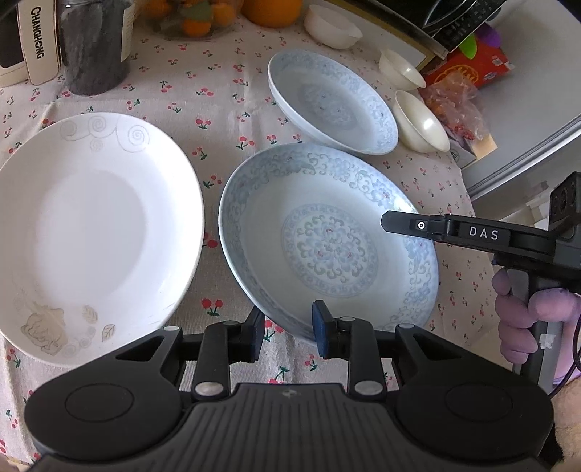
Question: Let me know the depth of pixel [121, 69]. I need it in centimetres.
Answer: 18.1 centimetres

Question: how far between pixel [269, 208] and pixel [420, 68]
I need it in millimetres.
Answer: 648 millimetres

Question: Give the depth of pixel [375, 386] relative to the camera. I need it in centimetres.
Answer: 6.0 centimetres

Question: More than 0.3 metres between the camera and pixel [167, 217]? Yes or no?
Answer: no

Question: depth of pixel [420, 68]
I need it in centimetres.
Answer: 52.3 centimetres

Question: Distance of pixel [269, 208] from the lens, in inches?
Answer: 7.9 inches

